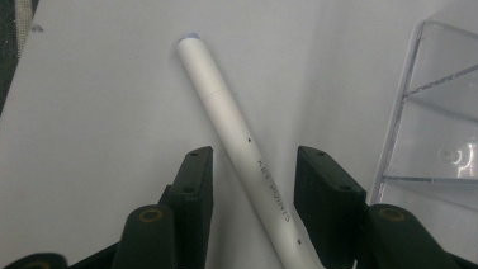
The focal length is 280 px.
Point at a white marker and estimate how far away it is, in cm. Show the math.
Location: (198, 62)
Edges: (239, 178), (265, 165)
Size in the image = sqrt((265 - 239)**2 + (178 - 165)**2) = 29 px
Actual size ~ 1.3 cm
Depth = focal length * actual size / size in the image = 280 * 1.3 / 29 = 12.6 cm
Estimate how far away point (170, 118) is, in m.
0.126
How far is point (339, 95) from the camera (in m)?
0.133
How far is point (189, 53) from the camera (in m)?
0.120
